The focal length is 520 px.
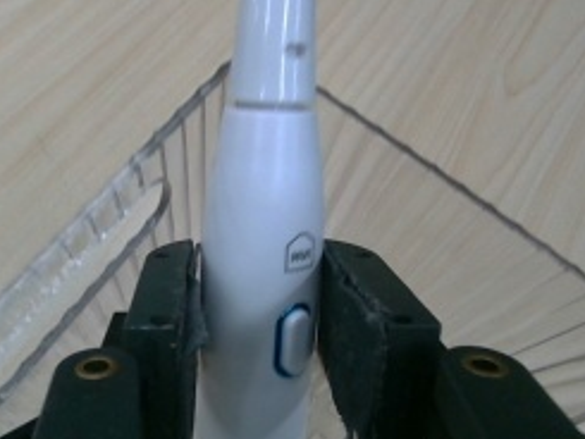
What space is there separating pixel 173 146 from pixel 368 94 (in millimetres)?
98

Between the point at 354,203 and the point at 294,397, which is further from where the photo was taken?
the point at 354,203

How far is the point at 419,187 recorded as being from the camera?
23.8cm

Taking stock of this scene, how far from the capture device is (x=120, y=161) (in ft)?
0.719

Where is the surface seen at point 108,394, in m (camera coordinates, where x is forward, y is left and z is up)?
(0.059, 0.022, -0.021)

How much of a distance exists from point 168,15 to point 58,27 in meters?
0.055

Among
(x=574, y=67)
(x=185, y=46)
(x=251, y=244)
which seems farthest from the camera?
(x=574, y=67)

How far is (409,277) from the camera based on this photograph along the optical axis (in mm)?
217

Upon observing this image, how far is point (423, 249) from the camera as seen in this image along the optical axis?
0.224 metres

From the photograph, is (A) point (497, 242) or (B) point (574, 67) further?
(B) point (574, 67)

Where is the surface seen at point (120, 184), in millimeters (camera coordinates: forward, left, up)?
(214, 73, 15)

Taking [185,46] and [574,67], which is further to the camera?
[574,67]

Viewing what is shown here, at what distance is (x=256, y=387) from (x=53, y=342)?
4.82 inches

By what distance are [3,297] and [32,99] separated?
3.80 inches

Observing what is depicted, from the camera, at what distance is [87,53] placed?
0.244 m

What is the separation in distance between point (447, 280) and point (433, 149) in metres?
0.064

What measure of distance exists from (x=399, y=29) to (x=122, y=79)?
0.472 ft

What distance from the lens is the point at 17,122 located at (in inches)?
8.66

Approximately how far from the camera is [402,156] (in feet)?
0.802

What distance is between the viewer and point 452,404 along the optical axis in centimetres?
6.7

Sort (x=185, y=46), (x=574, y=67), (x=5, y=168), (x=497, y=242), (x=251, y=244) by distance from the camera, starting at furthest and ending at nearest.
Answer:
(x=574, y=67) > (x=185, y=46) > (x=497, y=242) > (x=5, y=168) > (x=251, y=244)

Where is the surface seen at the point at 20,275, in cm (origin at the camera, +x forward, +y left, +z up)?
(18.8, 10.6, -2.2)

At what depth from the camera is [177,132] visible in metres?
0.231
